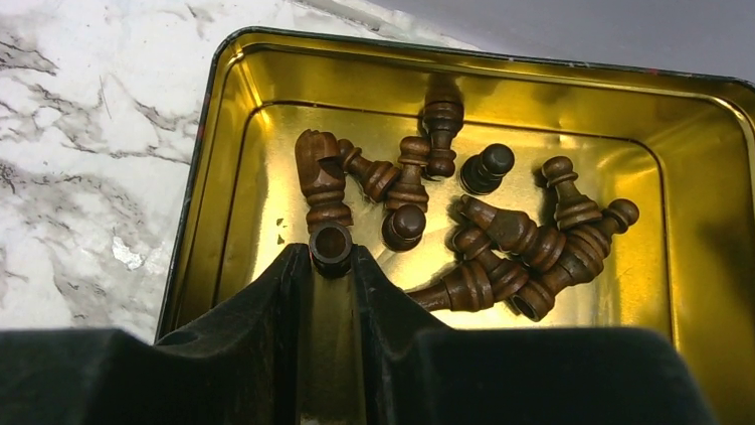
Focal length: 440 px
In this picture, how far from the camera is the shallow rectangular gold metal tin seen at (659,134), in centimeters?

16.4

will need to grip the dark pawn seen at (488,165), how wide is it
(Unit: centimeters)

1.4

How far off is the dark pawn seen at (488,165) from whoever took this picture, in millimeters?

151

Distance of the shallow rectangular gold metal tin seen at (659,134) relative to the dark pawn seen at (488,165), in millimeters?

73

